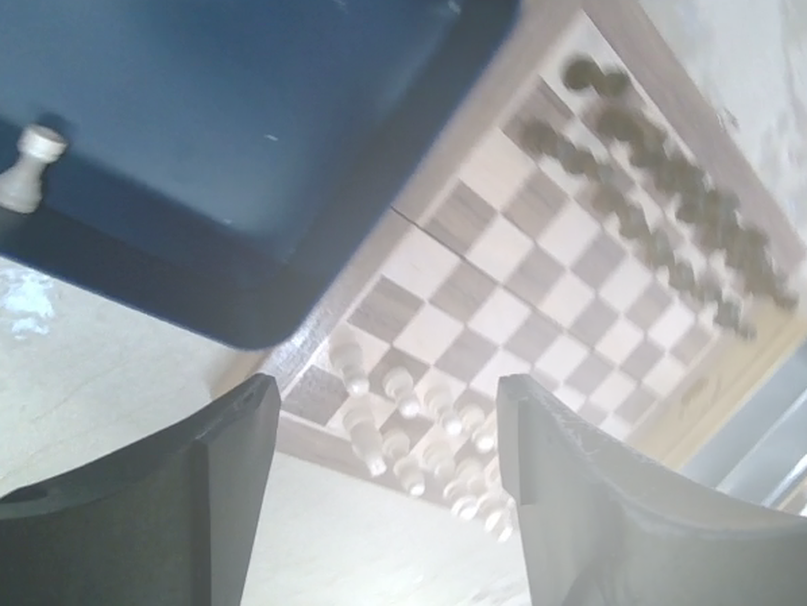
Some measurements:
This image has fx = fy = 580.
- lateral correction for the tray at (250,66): left
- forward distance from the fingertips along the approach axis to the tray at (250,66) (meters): 0.147
